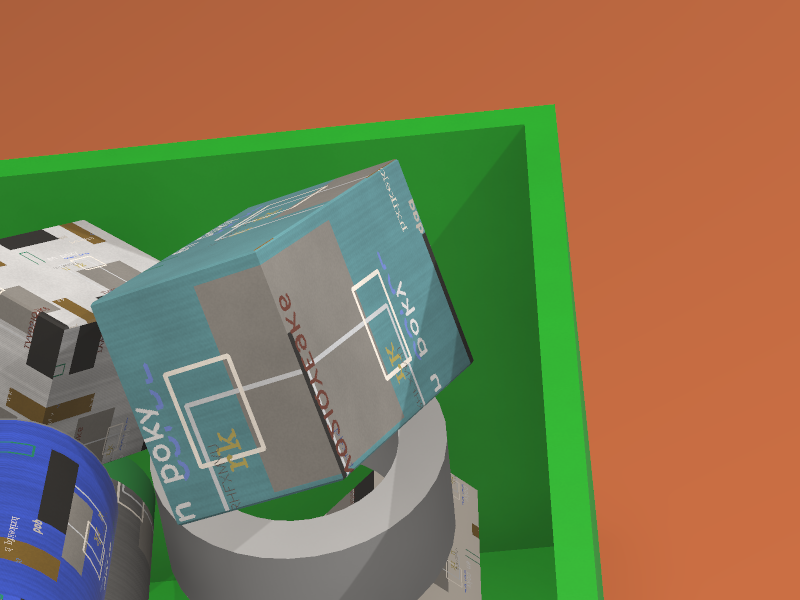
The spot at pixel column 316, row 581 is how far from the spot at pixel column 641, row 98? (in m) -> 0.544
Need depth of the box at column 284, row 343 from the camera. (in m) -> 0.905
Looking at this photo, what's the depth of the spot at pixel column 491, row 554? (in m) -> 1.190
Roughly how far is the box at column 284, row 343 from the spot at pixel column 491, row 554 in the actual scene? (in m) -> 0.310
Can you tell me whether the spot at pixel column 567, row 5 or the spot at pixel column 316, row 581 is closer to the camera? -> spot at pixel column 316, row 581
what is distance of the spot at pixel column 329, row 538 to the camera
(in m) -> 0.998
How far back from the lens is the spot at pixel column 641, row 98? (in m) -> 1.477
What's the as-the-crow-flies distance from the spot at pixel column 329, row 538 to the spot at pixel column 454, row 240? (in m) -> 0.154
